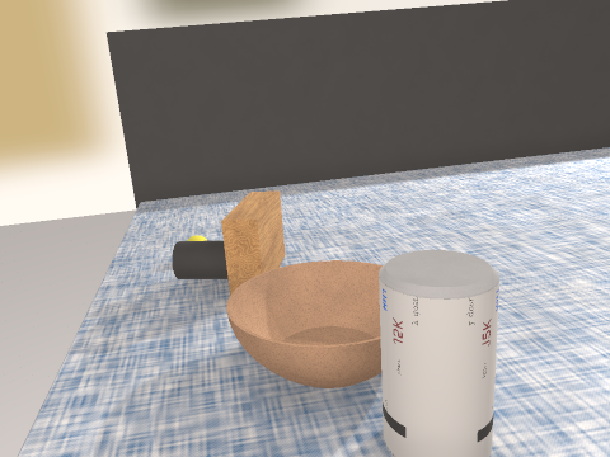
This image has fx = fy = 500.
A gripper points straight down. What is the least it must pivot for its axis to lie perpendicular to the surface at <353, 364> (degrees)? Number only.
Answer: 69
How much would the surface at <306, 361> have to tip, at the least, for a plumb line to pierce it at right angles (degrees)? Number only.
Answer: 75
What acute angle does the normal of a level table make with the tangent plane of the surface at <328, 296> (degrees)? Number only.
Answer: 35
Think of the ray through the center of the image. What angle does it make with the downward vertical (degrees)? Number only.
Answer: 73
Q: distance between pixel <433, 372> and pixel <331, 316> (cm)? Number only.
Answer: 20.9
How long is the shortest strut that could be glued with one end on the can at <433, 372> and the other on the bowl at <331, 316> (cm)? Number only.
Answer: 0.9
